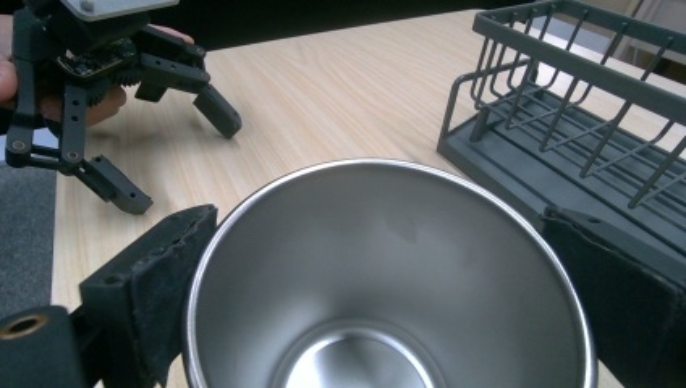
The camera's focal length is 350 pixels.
Input: Tell me the distance from the viewpoint to the spot at pixel column 533, row 295. (Unit: cm)
Output: 7.9 cm
Input: which of the spot at pixel column 214, row 254 and the steel cup @ column 389, row 275 does the camera see from farther away
Output: the steel cup @ column 389, row 275
Input: How far back from the lens is the spot at pixel column 578, row 67? (Unit: cm)
Output: 17.5 cm
Input: Relative to the camera, is the spot at pixel column 622, row 207 nearer than the spot at pixel column 392, row 115?
Output: yes
Input: Between the spot at pixel column 368, row 314 and the spot at pixel column 457, row 118, which is at greater depth?
Output: the spot at pixel column 457, row 118
Input: The steel cup @ column 389, row 275 to the spot at pixel column 622, row 207, how far? (Unit: cm)
Output: 19.0 cm
